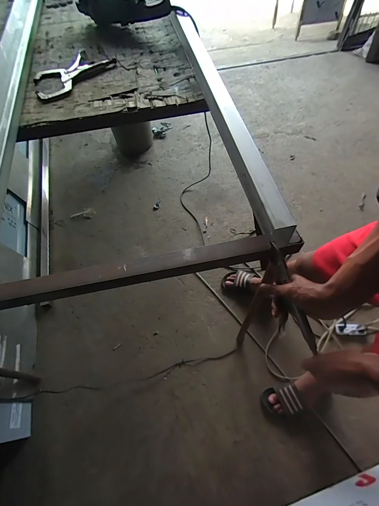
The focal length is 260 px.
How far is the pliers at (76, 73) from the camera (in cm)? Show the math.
Edges: (38, 98), (115, 58)
Actual size parallel to the image plane ~ 28.5 cm
Size in pixels = sqrt((115 - 38)**2 + (98 - 58)**2) = 87 px
Distance = focal length * actual size / size in pixels = 260 * 28.5 / 87 = 85.2 cm
